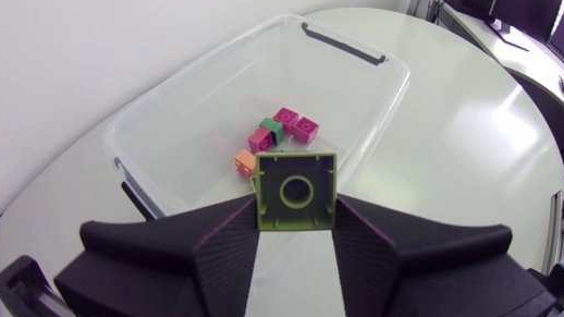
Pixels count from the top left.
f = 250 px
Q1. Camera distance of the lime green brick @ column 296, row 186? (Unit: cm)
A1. 10.1 centimeters

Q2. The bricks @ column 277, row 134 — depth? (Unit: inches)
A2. 14.5 inches

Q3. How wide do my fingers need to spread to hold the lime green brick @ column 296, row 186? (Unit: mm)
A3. 33 millimeters

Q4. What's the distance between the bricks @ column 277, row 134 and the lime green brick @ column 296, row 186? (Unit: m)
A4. 0.268 meters

